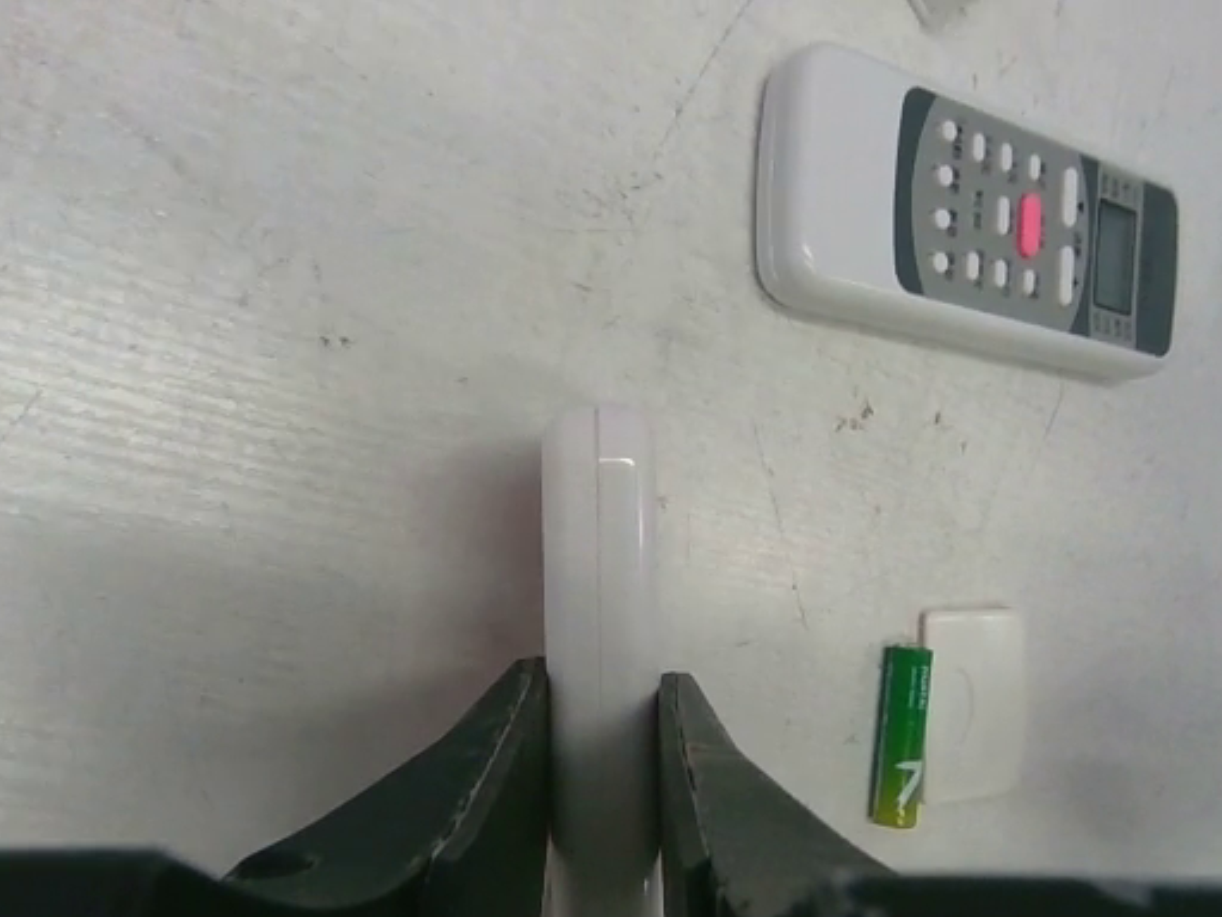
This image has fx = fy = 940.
Query: Scanning the photo from top to bottom, do you reach the remote control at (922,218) before the green battery at (908,665)?
Result: yes
Query: To hide the remote control, which half of the photo should you cover, the right or left?
Result: right
